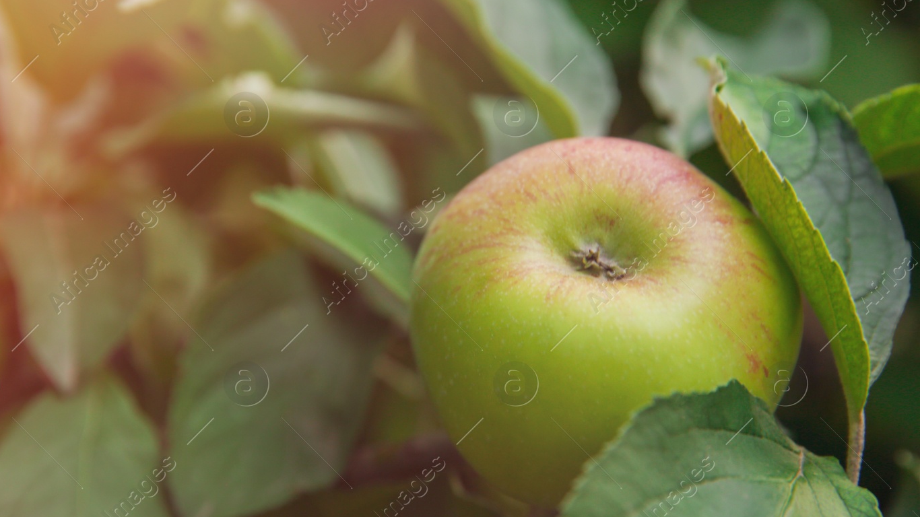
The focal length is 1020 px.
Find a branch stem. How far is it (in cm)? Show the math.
Position in the image: (855, 447)
Edges: (853, 483), (861, 409)
Apparent span = √((861 - 853)² + (483 - 409)²) = 74 px
True span ≈ 1.4 cm
Distance = focal length × true span / apparent span = 1020 × 1.4 / 74 = 19.3 cm
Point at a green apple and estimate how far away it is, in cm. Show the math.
Position in the image: (591, 306)
Edges: (420, 367), (769, 238)
Apparent span = √((769 - 420)² + (367 - 238)²) = 372 px
True span ≈ 6.9 cm
Distance = focal length × true span / apparent span = 1020 × 6.9 / 372 = 18.9 cm
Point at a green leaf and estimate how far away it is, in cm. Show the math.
Position in the image: (821, 213)
Edges: (731, 68), (885, 362)
Apparent span = √((885 - 731)² + (362 - 68)²) = 332 px
True span ≈ 6.4 cm
Distance = focal length × true span / apparent span = 1020 × 6.4 / 332 = 19.7 cm
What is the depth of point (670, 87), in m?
0.284
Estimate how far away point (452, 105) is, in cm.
29.1
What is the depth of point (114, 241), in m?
0.279
